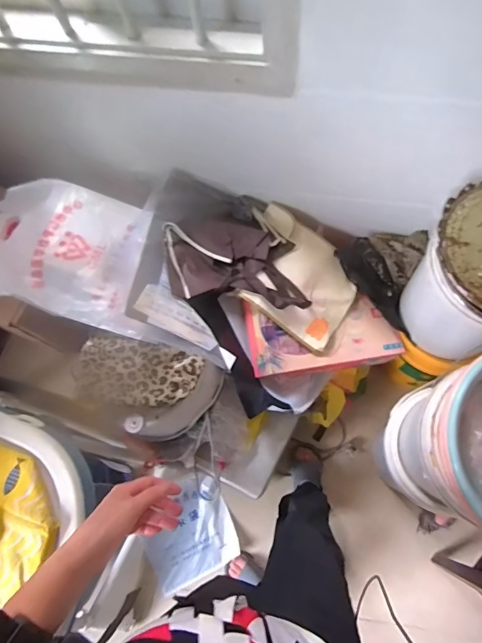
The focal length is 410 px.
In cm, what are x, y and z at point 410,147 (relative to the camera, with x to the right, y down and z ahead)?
(44.1, -44.7, 102.6)

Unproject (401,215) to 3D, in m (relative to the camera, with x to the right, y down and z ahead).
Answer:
(0.455, -0.296, 1.119)

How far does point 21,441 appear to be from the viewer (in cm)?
68.4

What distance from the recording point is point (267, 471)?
1088 millimetres

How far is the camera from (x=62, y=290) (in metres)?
1.002

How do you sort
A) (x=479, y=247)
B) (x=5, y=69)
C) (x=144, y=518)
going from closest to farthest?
(x=144, y=518) < (x=479, y=247) < (x=5, y=69)

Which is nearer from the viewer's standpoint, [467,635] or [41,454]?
[41,454]

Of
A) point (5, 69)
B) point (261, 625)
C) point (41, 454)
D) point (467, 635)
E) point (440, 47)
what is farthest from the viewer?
point (467, 635)

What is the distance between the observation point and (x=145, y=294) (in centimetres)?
91.2

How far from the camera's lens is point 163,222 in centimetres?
102.2

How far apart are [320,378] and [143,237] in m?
0.579

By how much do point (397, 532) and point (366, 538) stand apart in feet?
0.332

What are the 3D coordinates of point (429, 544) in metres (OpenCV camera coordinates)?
(0.590, 0.696, 1.219)

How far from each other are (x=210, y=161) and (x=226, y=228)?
250 mm

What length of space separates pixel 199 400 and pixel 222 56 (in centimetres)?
73.0

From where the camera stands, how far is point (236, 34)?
2.505 feet

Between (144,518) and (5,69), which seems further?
(5,69)

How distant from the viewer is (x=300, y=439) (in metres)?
1.400

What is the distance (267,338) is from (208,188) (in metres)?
0.391

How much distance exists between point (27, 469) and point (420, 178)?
42.48 inches

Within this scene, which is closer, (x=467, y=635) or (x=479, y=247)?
(x=479, y=247)

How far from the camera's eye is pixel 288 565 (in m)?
0.825

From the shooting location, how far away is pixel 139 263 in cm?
96.3
